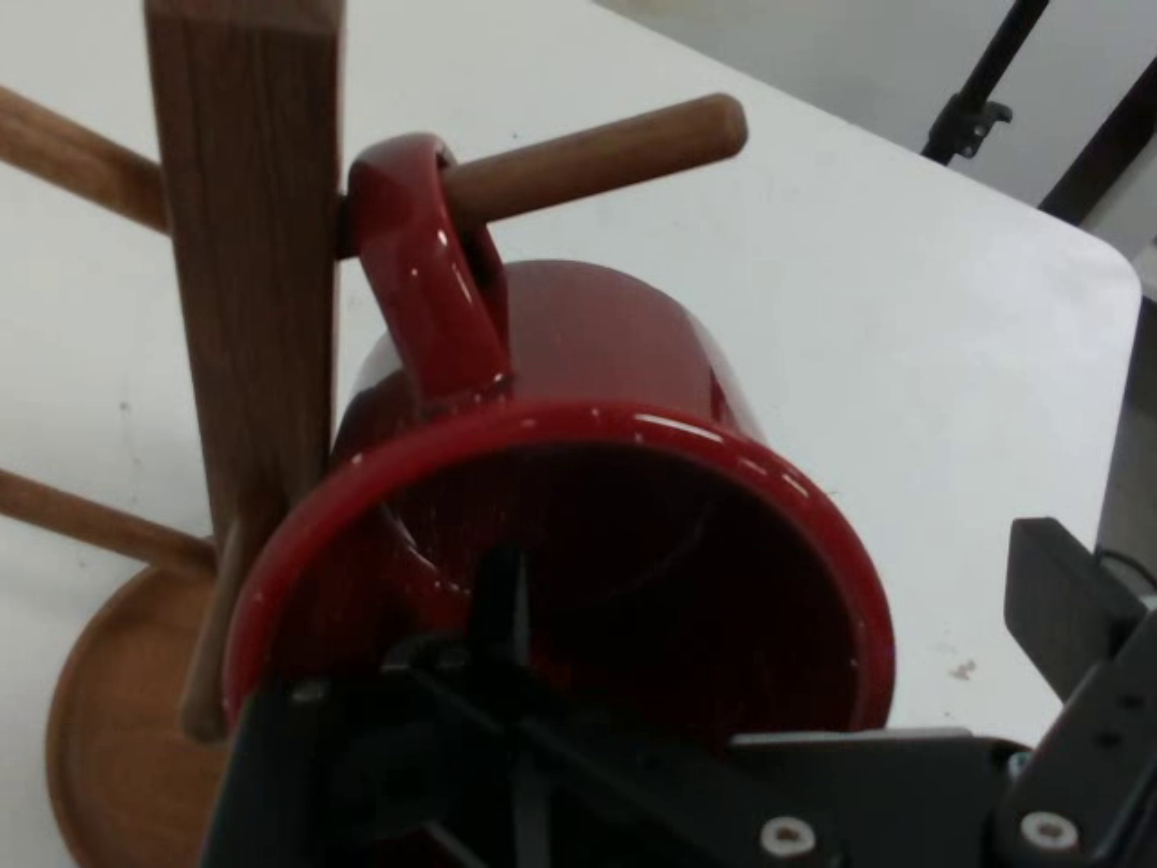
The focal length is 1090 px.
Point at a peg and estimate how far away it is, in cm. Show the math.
Location: (599, 156)
Endpoints: (449, 200), (746, 120)
Size in pixels = √((746 − 449)² + (200 − 120)²) = 308 px
True size ≈ 4.3 cm
Distance from the camera = focal length × true size / size in pixels = 1090 × 4.3 / 308 = 15.2 cm
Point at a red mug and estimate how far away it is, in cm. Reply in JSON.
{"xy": [599, 523], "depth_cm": 24.9}
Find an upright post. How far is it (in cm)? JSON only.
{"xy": [244, 235], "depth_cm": 15.0}
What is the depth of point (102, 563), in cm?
40.5
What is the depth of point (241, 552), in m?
0.20
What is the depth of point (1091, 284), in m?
0.59
